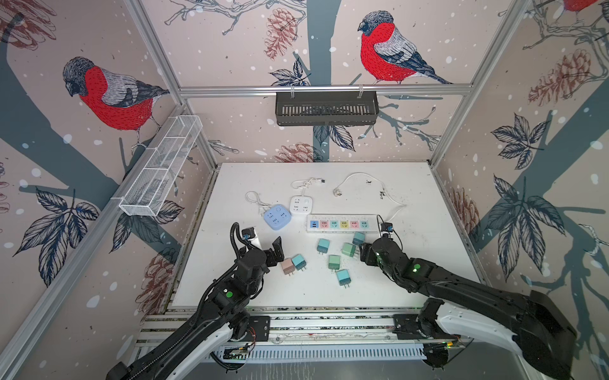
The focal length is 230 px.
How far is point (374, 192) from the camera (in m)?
1.11
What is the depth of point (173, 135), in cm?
88.7
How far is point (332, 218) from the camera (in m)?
0.99
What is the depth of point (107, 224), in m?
0.60
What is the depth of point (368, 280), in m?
0.84
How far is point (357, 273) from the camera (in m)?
0.87
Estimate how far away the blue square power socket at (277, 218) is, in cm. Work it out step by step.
Physical size ≈ 10.4 cm
Opposite edges: (268, 226), (286, 209)
Size in the image = √((286 - 268)² + (226 - 209)²) = 25 px
Distance = focal length · physical size / size in the image = 230 · 10.4 / 25 = 95.7 cm
